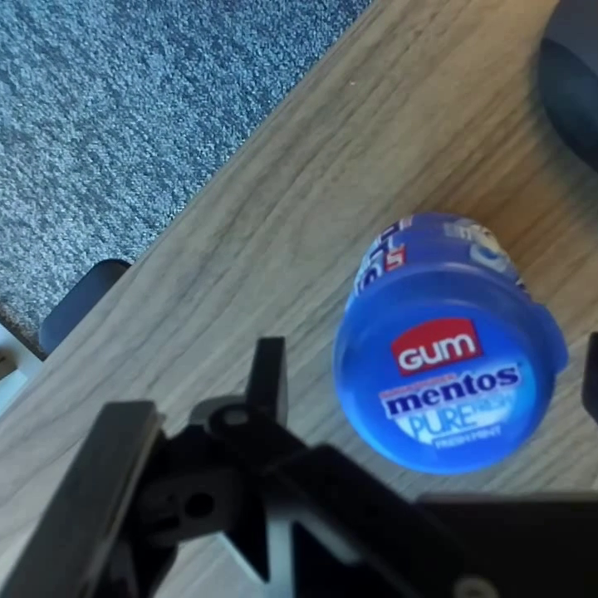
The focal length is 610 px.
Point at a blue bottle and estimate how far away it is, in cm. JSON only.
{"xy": [443, 383], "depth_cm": 14.4}
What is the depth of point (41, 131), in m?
1.020
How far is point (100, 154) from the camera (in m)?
1.018
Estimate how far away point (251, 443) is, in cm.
10.9
